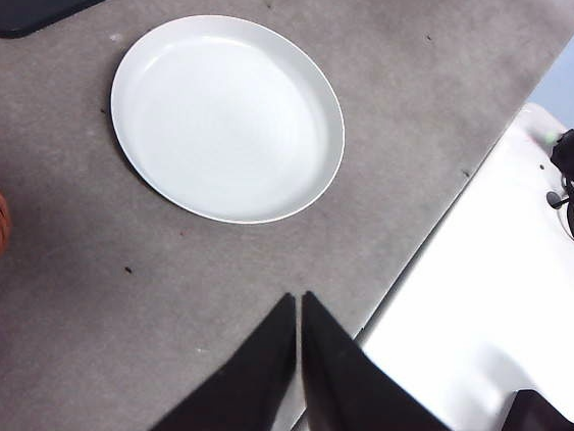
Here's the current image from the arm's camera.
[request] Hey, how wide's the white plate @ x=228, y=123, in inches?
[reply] 7.4
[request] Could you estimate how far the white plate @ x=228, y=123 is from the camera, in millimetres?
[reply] 382
